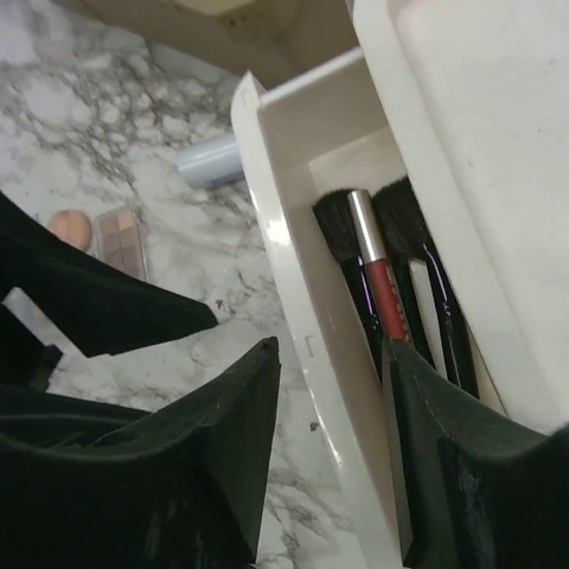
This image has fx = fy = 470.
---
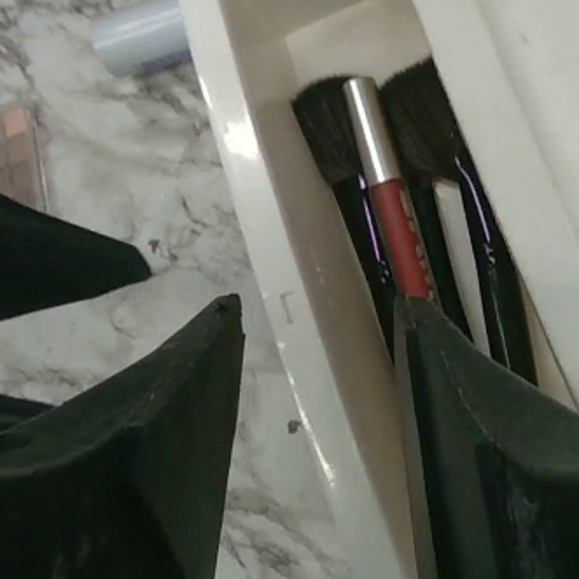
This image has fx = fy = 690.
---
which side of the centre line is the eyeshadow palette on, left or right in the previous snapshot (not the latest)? Left.
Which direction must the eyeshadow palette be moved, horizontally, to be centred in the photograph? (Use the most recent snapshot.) Right.
